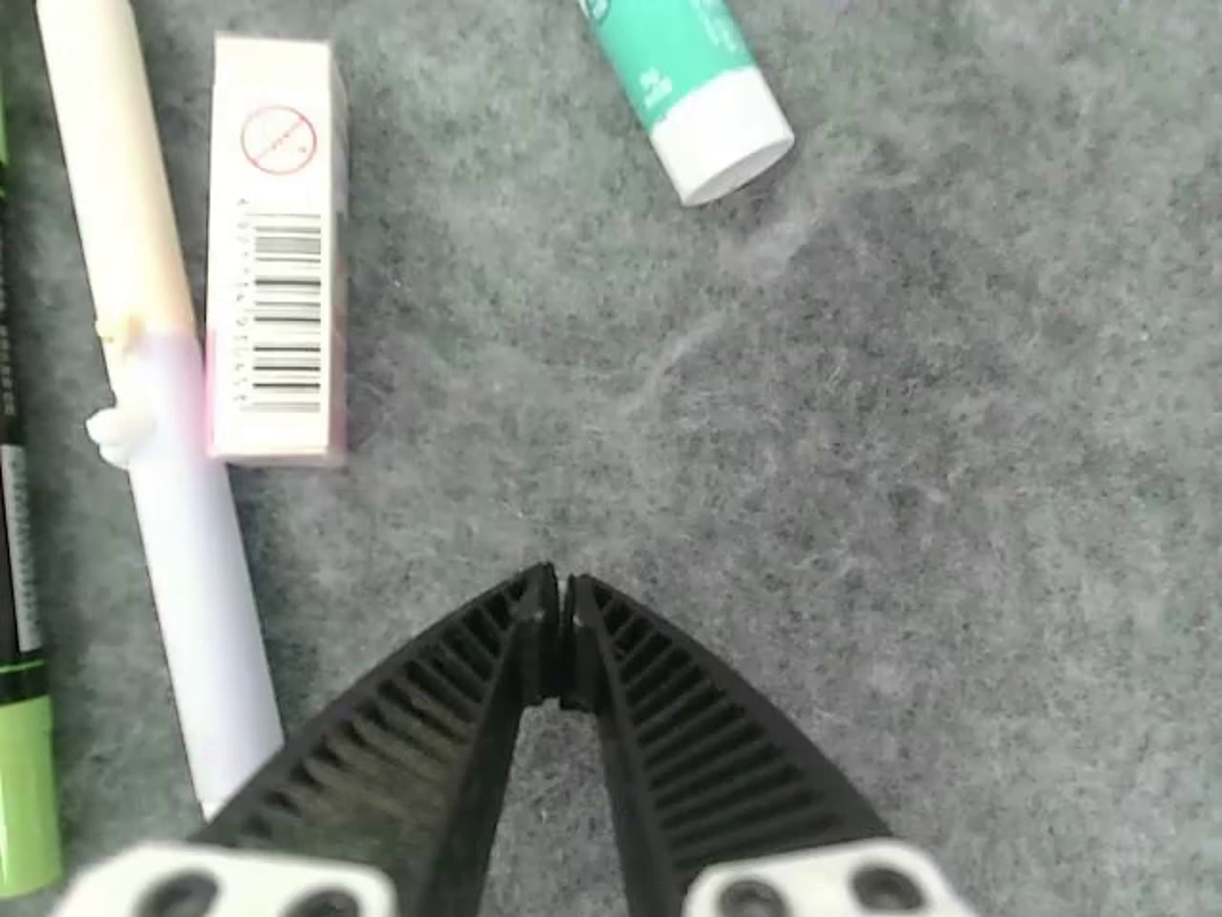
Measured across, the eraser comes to 2.0 centimeters.
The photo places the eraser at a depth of 13.8 centimeters.
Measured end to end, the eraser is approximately 6.8 centimeters.
